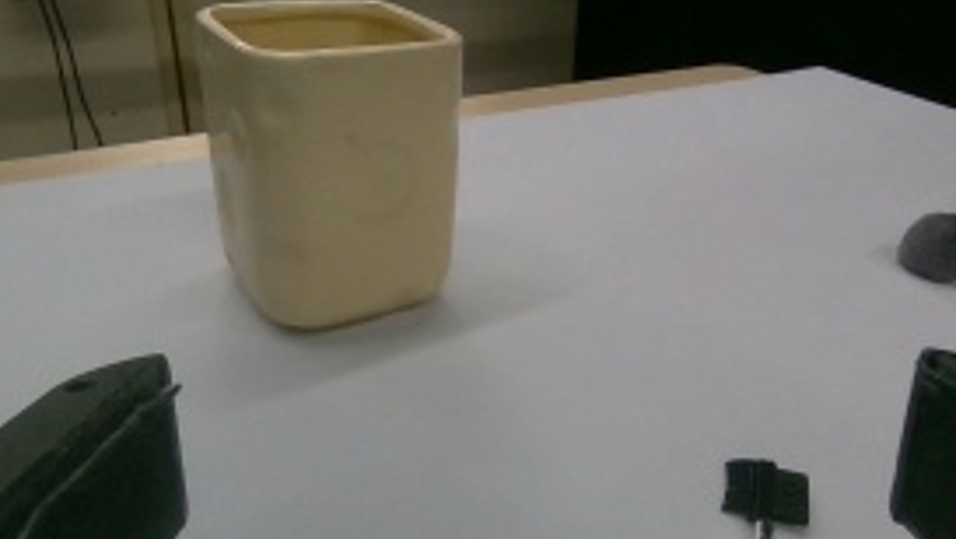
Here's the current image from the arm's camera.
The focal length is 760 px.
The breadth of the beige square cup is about 9 cm.
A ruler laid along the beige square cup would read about 13 cm.
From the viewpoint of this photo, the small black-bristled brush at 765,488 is 24 cm away.
